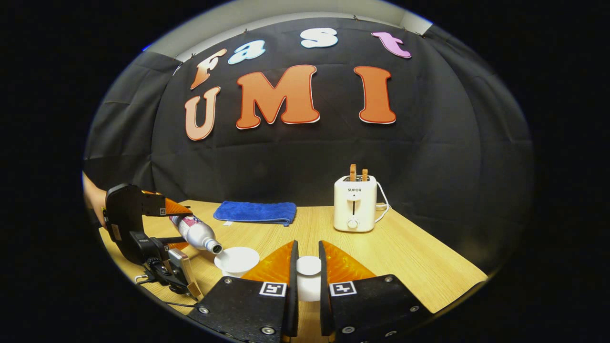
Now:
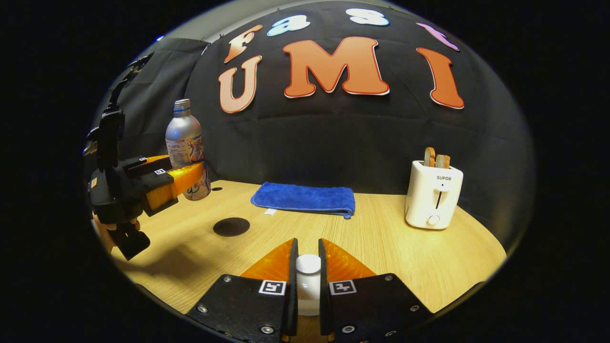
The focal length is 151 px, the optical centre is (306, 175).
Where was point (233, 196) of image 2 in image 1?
[199, 213]
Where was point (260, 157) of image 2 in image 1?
[219, 179]
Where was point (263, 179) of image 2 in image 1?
[223, 198]
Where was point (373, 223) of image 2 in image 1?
[306, 229]
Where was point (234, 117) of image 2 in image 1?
[197, 144]
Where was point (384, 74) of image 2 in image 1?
[316, 102]
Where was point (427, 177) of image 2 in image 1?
[341, 191]
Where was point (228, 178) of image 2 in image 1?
[195, 198]
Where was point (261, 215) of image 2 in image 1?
[220, 226]
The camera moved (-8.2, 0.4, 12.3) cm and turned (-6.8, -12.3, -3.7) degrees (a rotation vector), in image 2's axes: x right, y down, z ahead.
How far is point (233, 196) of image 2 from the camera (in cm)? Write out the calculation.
Same point in image 1: (199, 213)
Lens distortion: too large to triangulate
Depth by eye ≈ 55.5 cm
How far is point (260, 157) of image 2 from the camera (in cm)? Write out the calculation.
Same point in image 1: (219, 179)
Lens distortion: too large to triangulate
Depth by eye ≈ 63.1 cm
